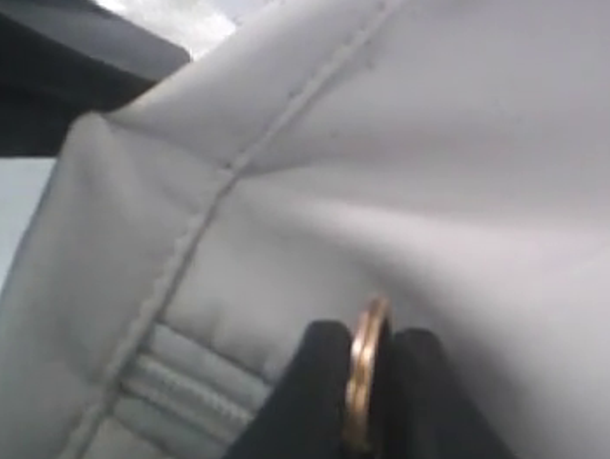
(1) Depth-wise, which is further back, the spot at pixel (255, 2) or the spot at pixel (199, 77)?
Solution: spot at pixel (255, 2)
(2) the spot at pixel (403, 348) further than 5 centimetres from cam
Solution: Yes.
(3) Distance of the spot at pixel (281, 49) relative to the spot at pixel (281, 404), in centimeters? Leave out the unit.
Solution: 6.6
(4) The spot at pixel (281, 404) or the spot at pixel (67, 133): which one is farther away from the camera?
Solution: spot at pixel (67, 133)
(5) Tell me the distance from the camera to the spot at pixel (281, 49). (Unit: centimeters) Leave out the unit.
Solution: 14.0
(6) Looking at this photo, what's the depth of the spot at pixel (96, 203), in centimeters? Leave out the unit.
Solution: 14.6
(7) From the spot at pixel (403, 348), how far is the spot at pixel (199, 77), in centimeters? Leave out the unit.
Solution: 6.0
